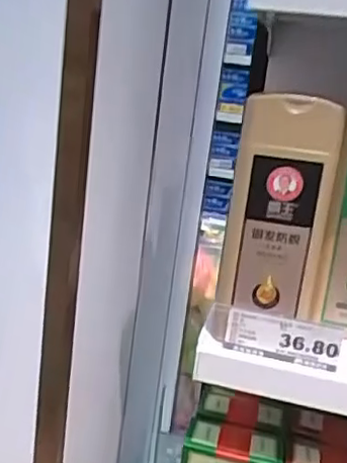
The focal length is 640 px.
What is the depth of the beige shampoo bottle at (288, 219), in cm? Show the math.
Edges: (298, 94), (263, 312)
Physical size ≈ 18.8 cm
Size in pixels = √((298 - 263)² + (312 - 94)²) = 221 px
Distance from the camera = focal length × physical size / size in pixels = 640 × 18.8 / 221 = 54.4 cm
